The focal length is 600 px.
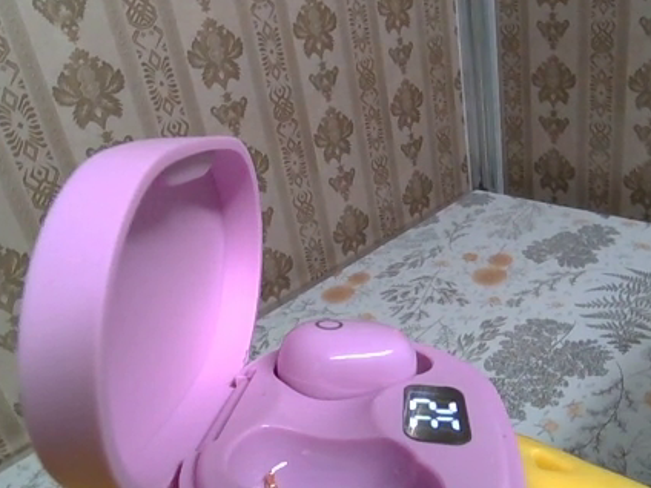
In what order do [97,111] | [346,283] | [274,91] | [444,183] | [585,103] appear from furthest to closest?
[444,183]
[585,103]
[346,283]
[274,91]
[97,111]

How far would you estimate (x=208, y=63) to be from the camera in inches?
25.28

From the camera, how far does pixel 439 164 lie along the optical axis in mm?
931

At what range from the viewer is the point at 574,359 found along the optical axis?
0.545 metres

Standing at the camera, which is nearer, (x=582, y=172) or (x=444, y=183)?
(x=582, y=172)

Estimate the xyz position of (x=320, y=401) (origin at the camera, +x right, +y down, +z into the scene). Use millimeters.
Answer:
(-1, 22, 83)

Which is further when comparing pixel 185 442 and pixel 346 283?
pixel 346 283

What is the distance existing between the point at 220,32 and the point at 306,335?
0.614 meters

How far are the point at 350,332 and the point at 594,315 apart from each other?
58.0 centimetres

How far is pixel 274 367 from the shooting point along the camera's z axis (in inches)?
3.60

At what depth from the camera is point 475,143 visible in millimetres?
959

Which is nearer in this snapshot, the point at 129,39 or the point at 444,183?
the point at 129,39

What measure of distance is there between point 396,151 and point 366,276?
210 millimetres

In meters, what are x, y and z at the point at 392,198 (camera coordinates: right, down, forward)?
(0.098, -0.066, 0.877)

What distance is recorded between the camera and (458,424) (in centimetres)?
7.5

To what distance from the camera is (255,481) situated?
0.069 m

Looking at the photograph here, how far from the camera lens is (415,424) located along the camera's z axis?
7.5cm

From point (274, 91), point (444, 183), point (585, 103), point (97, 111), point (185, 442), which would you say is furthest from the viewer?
point (444, 183)

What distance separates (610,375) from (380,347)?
0.507 metres

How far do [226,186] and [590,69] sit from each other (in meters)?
0.823

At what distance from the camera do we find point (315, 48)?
2.388ft

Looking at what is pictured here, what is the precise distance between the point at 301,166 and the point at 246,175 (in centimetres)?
66.4

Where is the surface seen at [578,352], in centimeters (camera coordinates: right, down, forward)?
(23.8, 10.2, 55.5)
